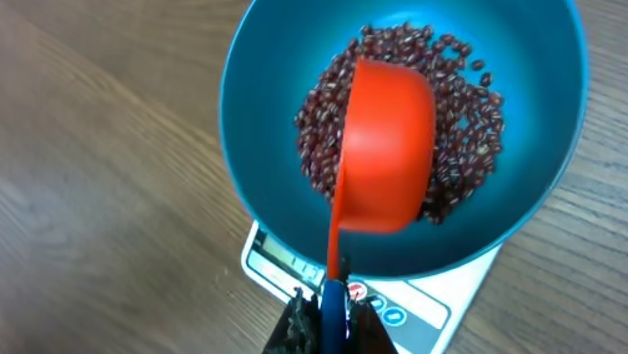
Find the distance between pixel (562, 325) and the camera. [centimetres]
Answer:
Roughly 22.3 cm from the viewpoint.
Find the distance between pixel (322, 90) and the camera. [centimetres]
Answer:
Roughly 24.5 cm from the viewpoint.
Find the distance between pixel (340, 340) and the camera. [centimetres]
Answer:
Roughly 7.6 cm from the viewpoint.
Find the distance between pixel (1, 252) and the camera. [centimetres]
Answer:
Roughly 46.1 cm from the viewpoint.
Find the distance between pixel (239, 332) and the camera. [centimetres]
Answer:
Roughly 31.9 cm from the viewpoint.
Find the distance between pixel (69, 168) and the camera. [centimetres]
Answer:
Roughly 42.4 cm from the viewpoint.
